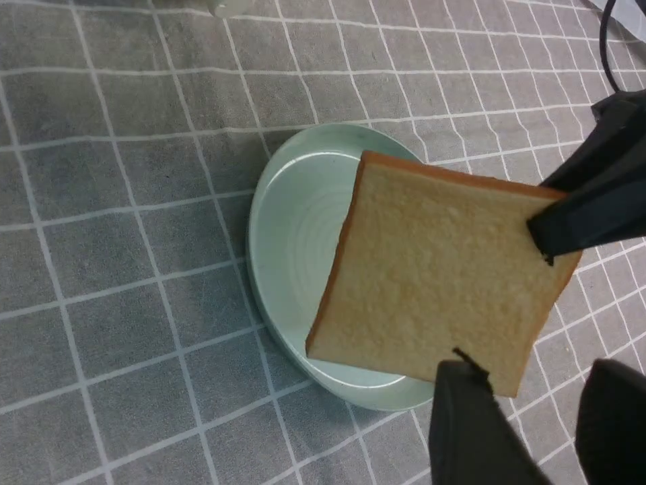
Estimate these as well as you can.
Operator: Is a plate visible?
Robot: Yes
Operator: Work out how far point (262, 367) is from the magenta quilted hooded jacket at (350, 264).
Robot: Not in view
